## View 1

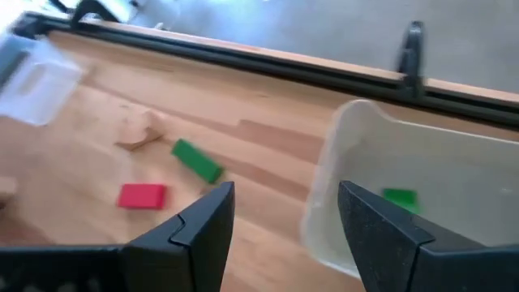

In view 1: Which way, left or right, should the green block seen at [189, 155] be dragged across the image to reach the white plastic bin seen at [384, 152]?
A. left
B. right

B. right

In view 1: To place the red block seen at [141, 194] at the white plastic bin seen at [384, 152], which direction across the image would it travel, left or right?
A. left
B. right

B. right

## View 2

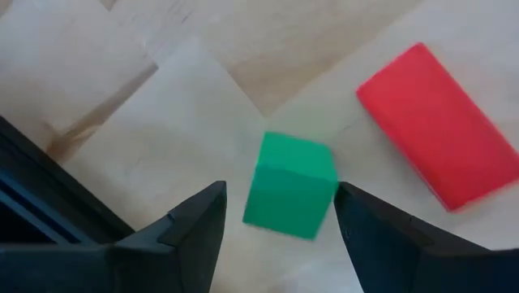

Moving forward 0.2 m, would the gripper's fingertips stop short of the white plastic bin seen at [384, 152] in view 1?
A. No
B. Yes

A. No

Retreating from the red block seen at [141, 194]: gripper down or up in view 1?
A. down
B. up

B. up

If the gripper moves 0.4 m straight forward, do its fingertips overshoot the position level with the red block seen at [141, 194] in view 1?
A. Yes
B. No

A. Yes

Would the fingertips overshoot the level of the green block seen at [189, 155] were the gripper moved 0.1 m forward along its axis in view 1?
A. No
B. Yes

A. No

